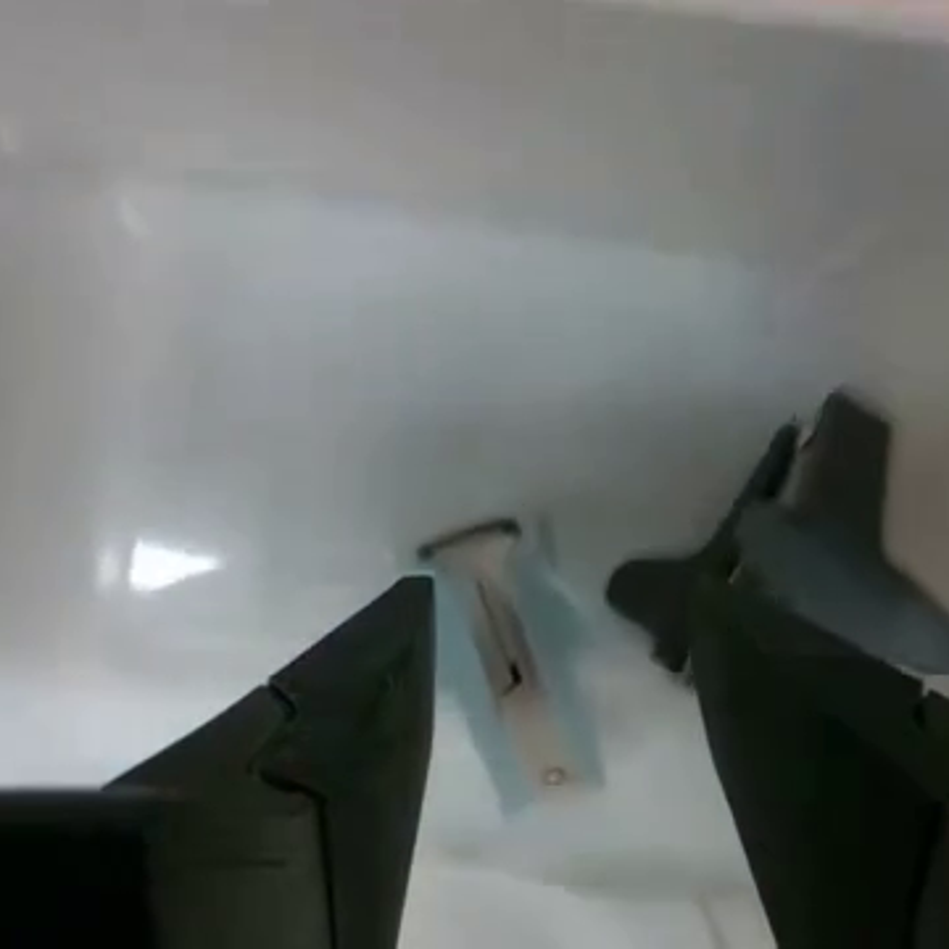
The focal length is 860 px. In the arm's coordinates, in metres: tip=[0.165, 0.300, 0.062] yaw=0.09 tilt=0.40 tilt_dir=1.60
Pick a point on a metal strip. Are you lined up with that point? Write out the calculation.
Metal strip: at (512, 668)
Spot straight below the gripper: (529, 596)
Offset right in the picture: about -0.003 m
Offset up in the picture: about -0.014 m
Picture right, in the arm's axes = (cos(yaw), sin(yaw)) = (cos(0.09), sin(0.09)) = (0.996, 0.090)
Picture up, in the arm's axes = (-sin(yaw), cos(yaw)) = (-0.090, 0.996)
Move = offset right * picture right + offset up * picture up = -0.003 * (0.996, 0.090) + (-0.014) * (-0.090, 0.996) = (-0.002, -0.014) m
Target = tip + move = (0.165, 0.300) + (-0.002, -0.014) = (0.163, 0.286) m
Distance to move = sqrt((-0.002)^2 + (-0.014)^2) = 0.014 m
Lined up (within 0.02 m)? 0.014 < 0.02, so yes
